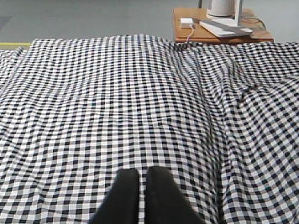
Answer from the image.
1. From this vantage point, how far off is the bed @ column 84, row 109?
Approximately 964 mm
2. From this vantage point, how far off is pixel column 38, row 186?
Approximately 712 mm
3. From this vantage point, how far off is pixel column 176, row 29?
Approximately 1804 mm
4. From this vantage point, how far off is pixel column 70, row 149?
Approximately 810 mm
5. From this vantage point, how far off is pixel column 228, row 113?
Approximately 989 mm
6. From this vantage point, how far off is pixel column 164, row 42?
Approximately 1407 mm
